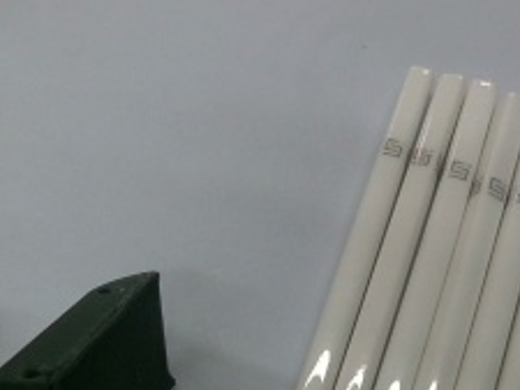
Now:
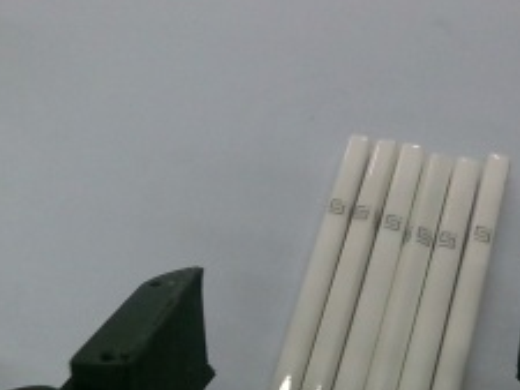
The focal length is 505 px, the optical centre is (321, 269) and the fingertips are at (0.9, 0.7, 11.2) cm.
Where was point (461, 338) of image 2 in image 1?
out of view
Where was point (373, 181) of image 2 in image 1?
[436, 121]
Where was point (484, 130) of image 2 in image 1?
out of view
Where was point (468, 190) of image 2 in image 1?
out of view
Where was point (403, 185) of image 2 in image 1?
[471, 128]
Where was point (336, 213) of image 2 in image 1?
[391, 156]
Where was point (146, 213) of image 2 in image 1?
[161, 150]
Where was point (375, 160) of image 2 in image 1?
[439, 97]
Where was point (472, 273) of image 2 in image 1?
out of view
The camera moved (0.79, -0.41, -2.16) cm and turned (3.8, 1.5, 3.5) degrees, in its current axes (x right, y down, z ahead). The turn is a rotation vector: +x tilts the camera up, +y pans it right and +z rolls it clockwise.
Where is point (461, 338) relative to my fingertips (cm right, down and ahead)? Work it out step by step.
In image 1: out of view, so can't triangulate
Depth ≈ 12.5 cm
Right of the camera = (x - centre x) · depth / focal length = (461 - 321) · 12.5 / 505 = 3.5 cm
Down from the camera = (y - centre y) · depth / focal length = (338 - 269) · 12.5 / 505 = 1.7 cm
Offset = (right, down, depth) - fingertips = (3.5, 1.7, 12.5) - (0.9, 0.7, 11.2) = (2.6, 1.0, 1.3) cm
Between the fingers? maybe
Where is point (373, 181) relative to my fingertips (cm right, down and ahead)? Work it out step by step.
In image 1: (436, 121)
Lens distortion: small
Without the rotation = (436, 121) rotated by (-3.8, -1.5, -3.5) degrees = (412, 151)
Shift in x = 412 - 373 = 39 px
Pixels from centre = 412 - 321 = 91 px
Depth = (focal length · move right - pixels from centre · move ahead) / shift = (505 · 0.79 - 91 · (-2.16)) / 39 = (398.95 - (-196.56)) / 39 = 595.51 / 39 = 15.3 cm
Right of the camera = (x - centre x) · depth / focal length = (373 - 321) · 15.3 / 505 = 1.6 cm
Down from the camera = (y - centre y) · depth / focal length = (181 - 269) · 15.3 / 505 = -2.7 cm
Offset = (right, down, depth) - fingertips = (1.6, -2.7, 15.3) - (0.9, 0.7, 11.2) = (0.7, -3.4, 4.1) cm
Between the fingers? no
